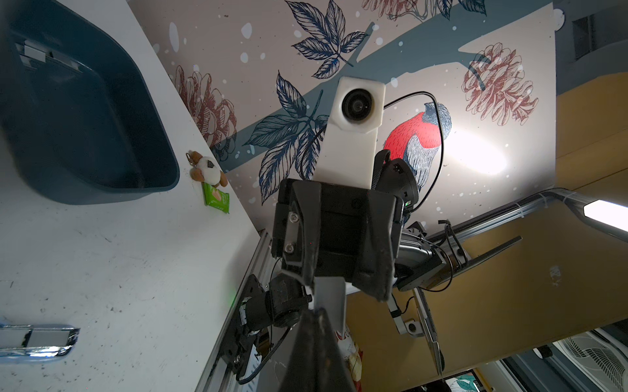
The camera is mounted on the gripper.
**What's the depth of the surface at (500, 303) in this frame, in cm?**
91.8 centimeters

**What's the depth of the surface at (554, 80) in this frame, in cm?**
58.9 centimeters

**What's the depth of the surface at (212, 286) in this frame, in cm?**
42.4 centimeters

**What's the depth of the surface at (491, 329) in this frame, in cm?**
95.4 centimeters

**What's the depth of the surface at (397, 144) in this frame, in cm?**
65.6 centimeters

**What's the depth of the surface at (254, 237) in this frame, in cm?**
66.7 centimeters

